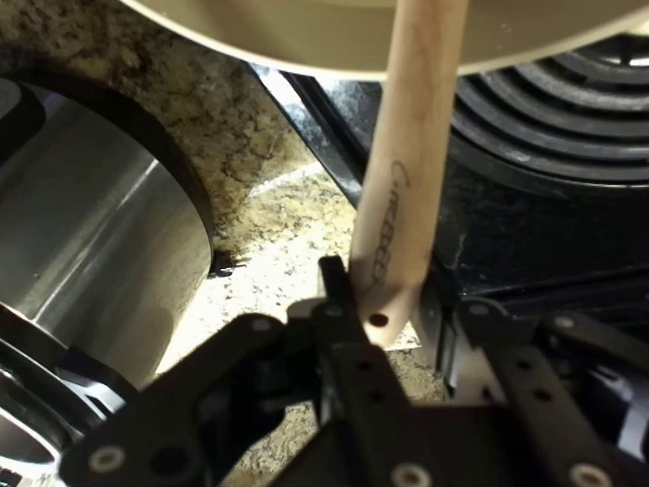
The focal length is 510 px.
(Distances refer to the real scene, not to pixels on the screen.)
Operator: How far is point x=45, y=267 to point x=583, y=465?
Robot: ~10.4 inches
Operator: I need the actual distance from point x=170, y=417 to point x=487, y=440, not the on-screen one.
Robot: ~2.2 inches
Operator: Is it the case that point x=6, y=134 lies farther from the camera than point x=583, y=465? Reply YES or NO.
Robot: YES
